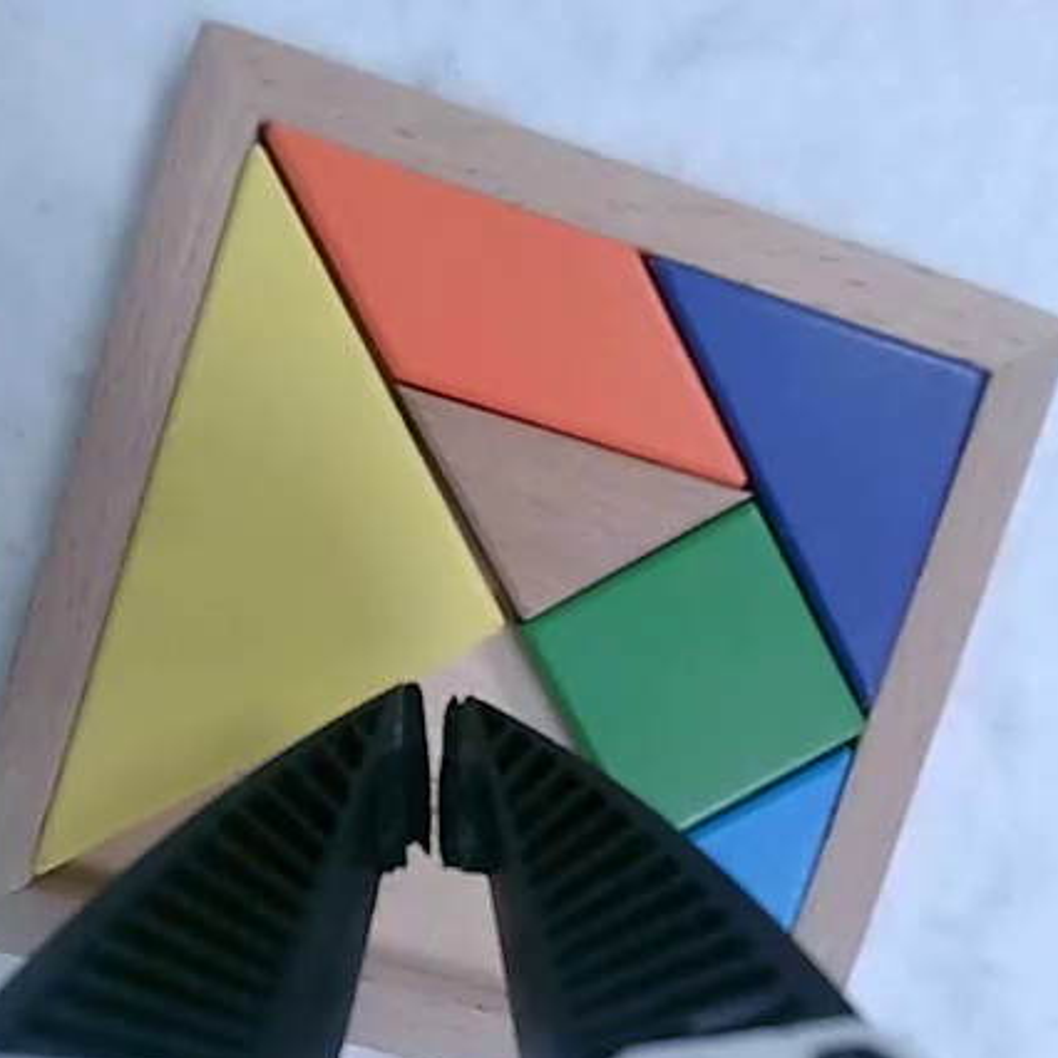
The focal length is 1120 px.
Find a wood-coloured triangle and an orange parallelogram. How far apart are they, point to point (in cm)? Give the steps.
Wood-coloured triangle: at (560, 500), depth ≈ 15.2 cm
Orange parallelogram: at (507, 299), depth ≈ 15.1 cm
Gap across the image ≈ 2.8 cm
Depth gap = 15.2 - 15.1 = 0.1 cm
Distance = √(gap across the image² + depth gap²) = √(2.8² + 0.1²) = 2.8 cm
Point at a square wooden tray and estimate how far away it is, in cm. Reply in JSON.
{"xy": [632, 209], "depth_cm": 15.2}
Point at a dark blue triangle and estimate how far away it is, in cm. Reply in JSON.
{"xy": [843, 448], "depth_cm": 15.4}
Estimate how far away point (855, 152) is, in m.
0.16
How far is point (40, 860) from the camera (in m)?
0.15
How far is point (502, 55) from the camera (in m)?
0.15
